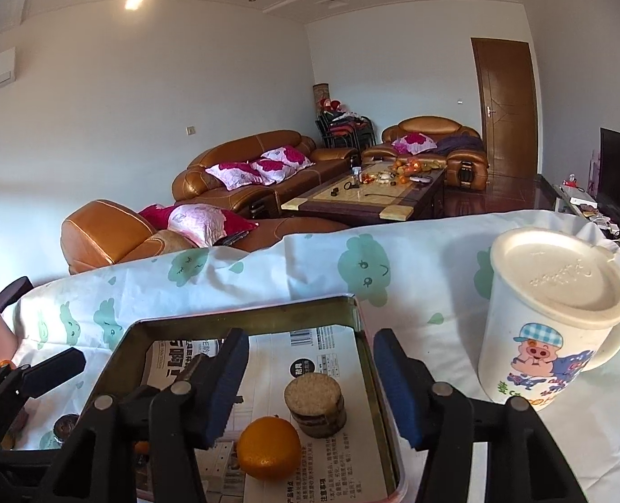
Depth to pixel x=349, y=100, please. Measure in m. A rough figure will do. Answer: 3.97 meters.
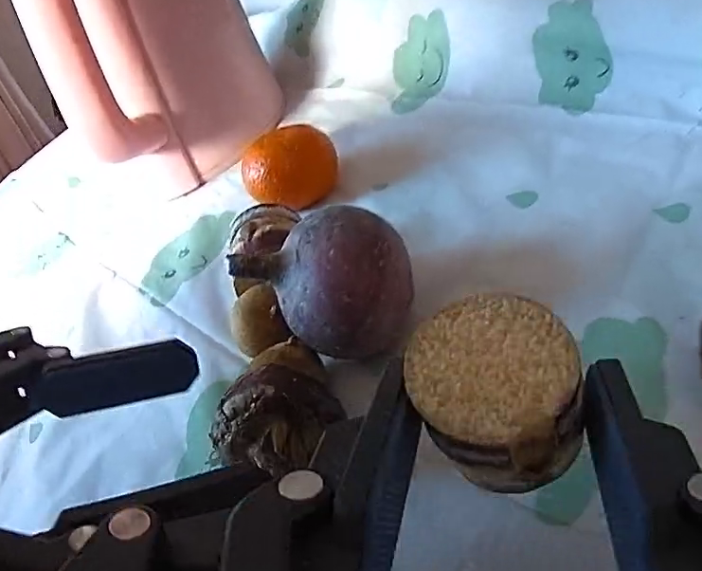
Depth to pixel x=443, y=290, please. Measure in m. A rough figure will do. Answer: 0.21 meters.
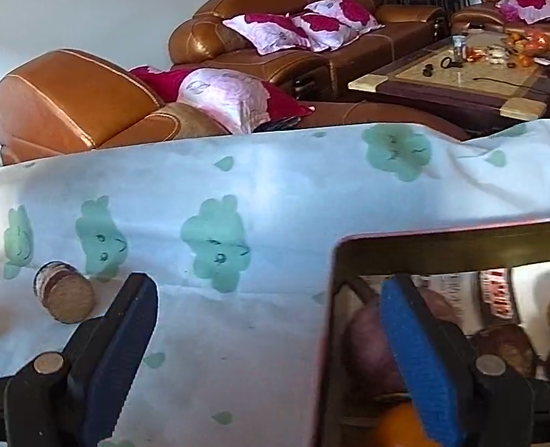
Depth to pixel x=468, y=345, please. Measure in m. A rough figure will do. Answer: 0.08 meters.
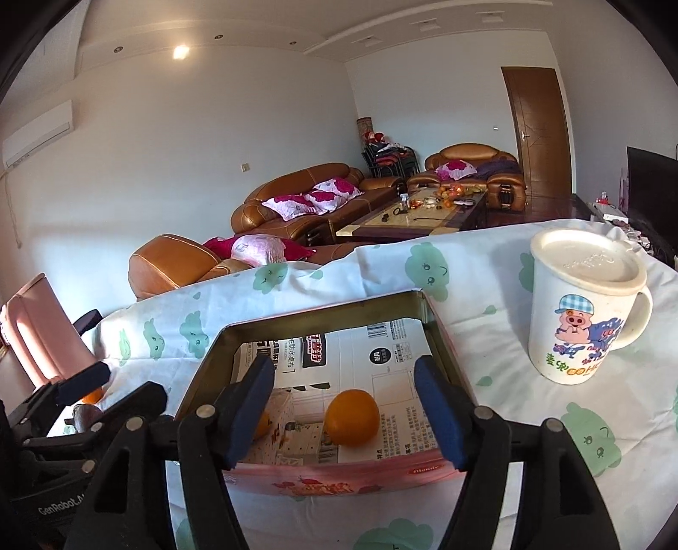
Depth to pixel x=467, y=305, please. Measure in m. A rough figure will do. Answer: 0.23 meters.
